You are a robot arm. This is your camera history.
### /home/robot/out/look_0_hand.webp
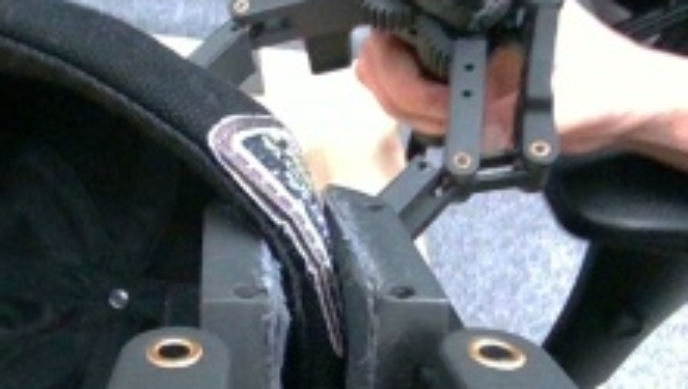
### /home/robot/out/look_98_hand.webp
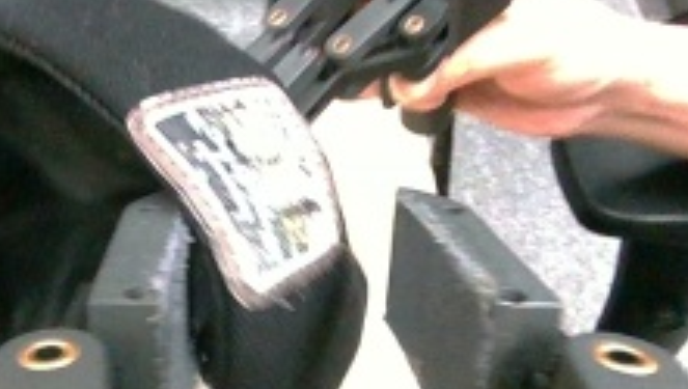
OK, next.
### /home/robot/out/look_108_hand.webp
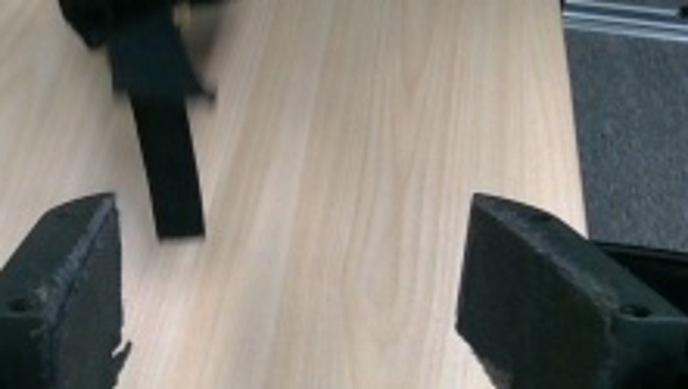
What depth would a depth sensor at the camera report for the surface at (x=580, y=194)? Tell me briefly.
Close to 275 mm.
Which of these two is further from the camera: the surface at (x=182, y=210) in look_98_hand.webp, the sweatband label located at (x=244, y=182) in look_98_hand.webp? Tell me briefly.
Probably the sweatband label located at (x=244, y=182) in look_98_hand.webp.
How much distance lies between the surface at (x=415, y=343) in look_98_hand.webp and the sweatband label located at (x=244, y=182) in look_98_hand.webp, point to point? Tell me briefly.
About 39 mm.
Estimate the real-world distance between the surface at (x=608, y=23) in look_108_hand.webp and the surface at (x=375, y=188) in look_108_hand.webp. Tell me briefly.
1259 mm
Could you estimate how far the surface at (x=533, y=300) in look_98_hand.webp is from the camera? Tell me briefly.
I'd say 77 mm.
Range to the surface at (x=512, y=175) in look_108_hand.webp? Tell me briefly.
Maybe 277 mm.
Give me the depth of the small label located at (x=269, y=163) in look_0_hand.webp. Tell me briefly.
Maybe 93 mm.
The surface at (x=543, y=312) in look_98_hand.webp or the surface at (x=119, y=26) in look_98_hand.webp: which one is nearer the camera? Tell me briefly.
The surface at (x=543, y=312) in look_98_hand.webp is the nearer one.
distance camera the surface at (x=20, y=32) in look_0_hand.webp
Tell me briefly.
Around 88 mm.
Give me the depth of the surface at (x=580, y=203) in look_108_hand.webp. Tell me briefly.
About 273 mm from the camera.
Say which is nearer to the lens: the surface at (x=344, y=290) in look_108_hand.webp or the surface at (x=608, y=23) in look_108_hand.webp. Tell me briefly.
The surface at (x=344, y=290) in look_108_hand.webp is in front.
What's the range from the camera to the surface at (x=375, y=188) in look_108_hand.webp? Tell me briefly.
Looks like 267 mm.
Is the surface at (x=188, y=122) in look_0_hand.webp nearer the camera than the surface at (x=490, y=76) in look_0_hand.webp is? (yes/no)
Yes.
